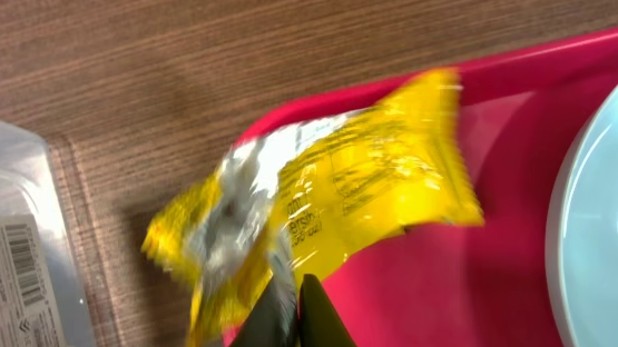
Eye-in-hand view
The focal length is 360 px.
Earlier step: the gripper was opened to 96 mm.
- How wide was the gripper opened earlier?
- The gripper was opened to 96 mm.
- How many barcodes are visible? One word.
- One
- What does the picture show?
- A crumpled yellow wrapper lies over the edge of a red tray on a wooden surface, with a clear plastic container and a pale round-edged item at the sides.
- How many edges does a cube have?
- Twelve edges
- Checking: how far is the spot at 6,7 from my camera right now? Measure in cm. Reply in plain English.
- From the lens, the spot at 6,7 is about 16.1 cm away.
